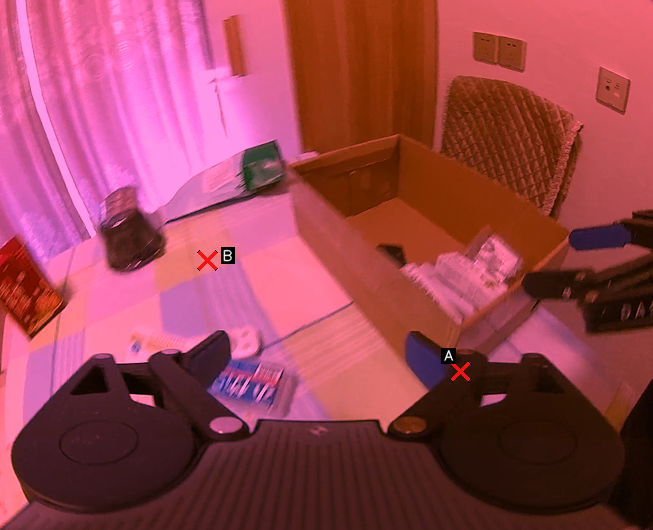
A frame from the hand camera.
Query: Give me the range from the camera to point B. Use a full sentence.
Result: Point B is at a depth of 19.1 inches.
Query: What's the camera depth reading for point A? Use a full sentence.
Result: The z-distance from the camera to point A is 3.3 inches.
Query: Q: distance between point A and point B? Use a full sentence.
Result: The straight-line distance between point A and point B is 18.3 inches.
